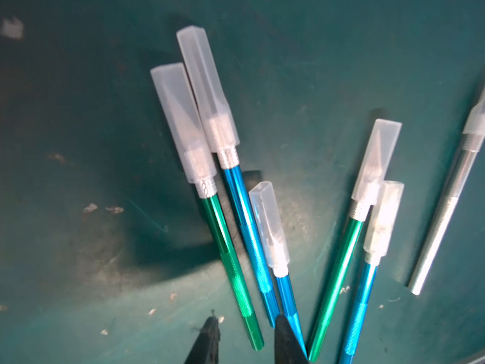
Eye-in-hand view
Width across the translucent protective cap near 169,75, please. Answer in millimeters.
12
What depth does the camera see the translucent protective cap near 169,75 at? Answer in millimeters.
87
